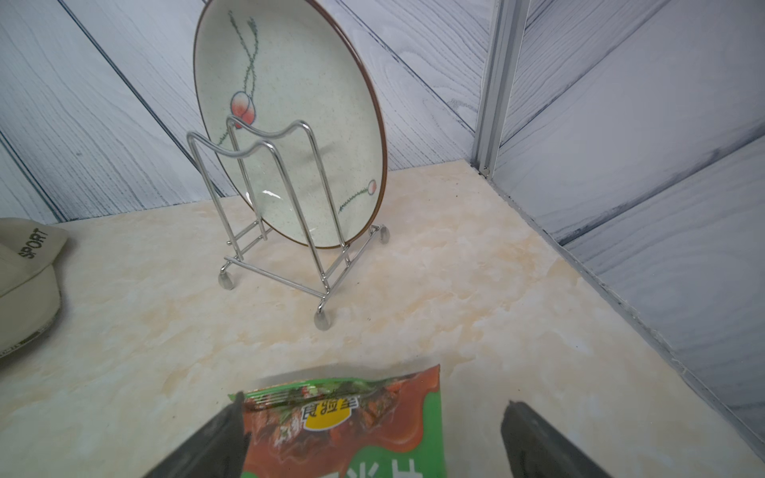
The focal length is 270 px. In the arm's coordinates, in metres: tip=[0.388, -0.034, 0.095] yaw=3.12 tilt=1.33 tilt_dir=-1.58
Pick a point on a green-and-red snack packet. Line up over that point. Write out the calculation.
Green-and-red snack packet: at (344, 426)
Spot straight below the gripper: (383, 442)
Offset right in the image: about -0.019 m
Offset up in the image: about 0.009 m
Image right, in the arm's axes = (cos(yaw), sin(yaw)) = (cos(3.12), sin(3.12)) = (-1.000, 0.022)
Image up, in the arm's axes = (-sin(yaw), cos(yaw)) = (-0.022, -1.000)
Move = offset right * image right + offset up * image up = -0.019 * (-1.000, 0.022) + 0.009 * (-0.022, -1.000) = (0.019, -0.009) m
Goal = tip + move = (0.388, -0.034) + (0.019, -0.009) = (0.407, -0.043) m
Distance to move = sqrt(0.019^2 + (-0.009)^2) = 0.021 m
Lined up before the move (within 0.02 m)? 0.021 >= 0.02, so no
